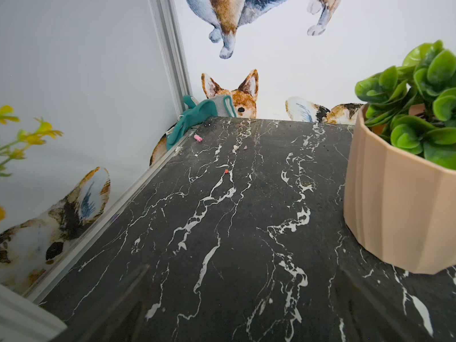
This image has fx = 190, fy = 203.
(1) distance left right from fingers to the teal cloth at pixel column 199, row 112? (in inches) Return JSON. Count right as positive.
Solution: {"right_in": -4.5}
(2) How far is the teal cloth at pixel column 199, row 112 in front of your fingers, counting only the gripper's forward direction? (in inches) Return JSON.
Solution: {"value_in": 16.3}
